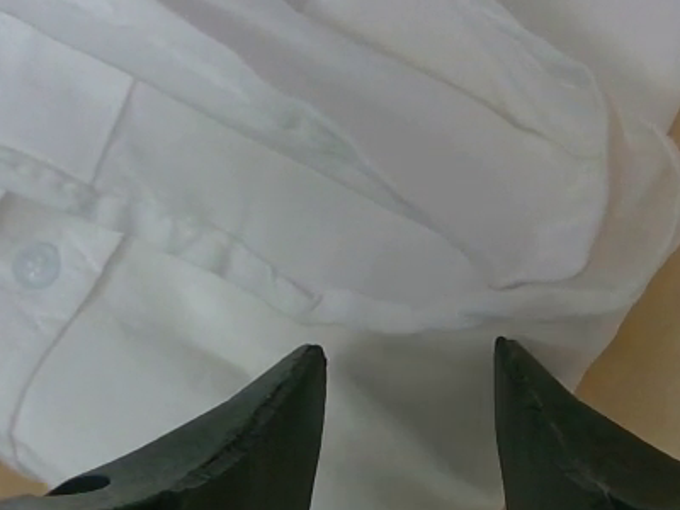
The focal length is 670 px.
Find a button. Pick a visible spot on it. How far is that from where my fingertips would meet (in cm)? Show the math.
Where the fingertips would meet: pixel (407, 350), depth ≈ 14.9 cm
Button: pixel (38, 264), depth ≈ 17.8 cm
Forward = object depth - fingertip depth = 17.8 - 14.9 = 2.9 cm
Right of the fingertips ≈ -10.1 cm
Down from the fingertips ≈ -1.9 cm
Total distance = √(forward² + right² + down²) = √(2.9² + (-10.1)² + (-1.9)²) = 10.7 cm
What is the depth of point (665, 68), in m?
0.14
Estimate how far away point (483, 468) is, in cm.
16.5
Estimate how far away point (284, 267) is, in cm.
16.0
